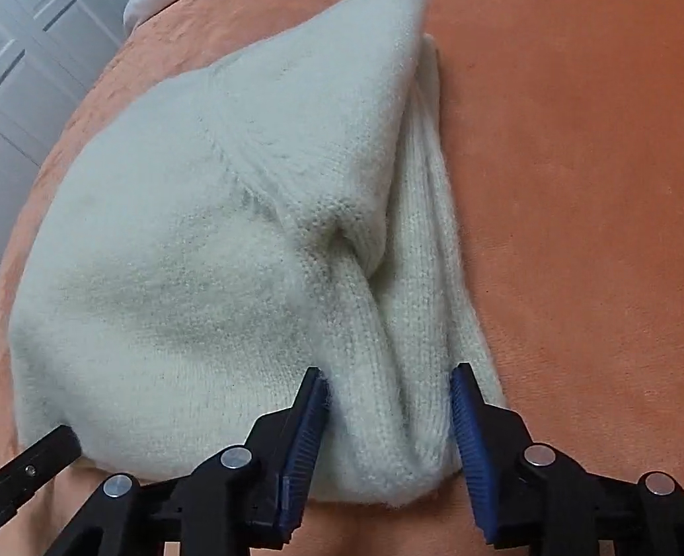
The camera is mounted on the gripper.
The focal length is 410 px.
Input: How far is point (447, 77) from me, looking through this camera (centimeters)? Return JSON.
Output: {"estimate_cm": 19.0}
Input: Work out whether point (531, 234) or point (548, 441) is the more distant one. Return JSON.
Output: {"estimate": "point (531, 234)"}
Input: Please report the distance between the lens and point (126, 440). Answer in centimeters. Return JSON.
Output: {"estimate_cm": 13.6}
